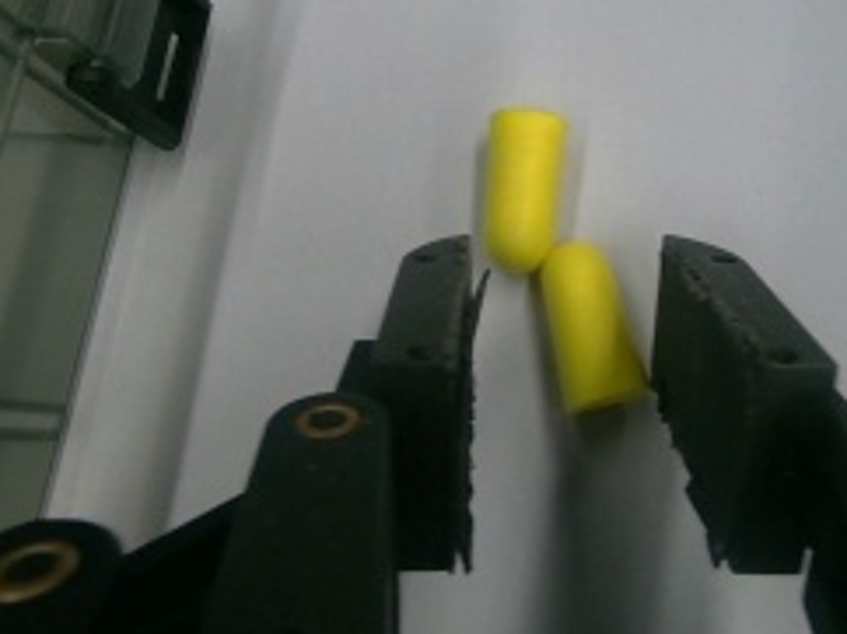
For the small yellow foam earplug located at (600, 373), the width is 1 cm.
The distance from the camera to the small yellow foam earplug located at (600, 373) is 9 cm.
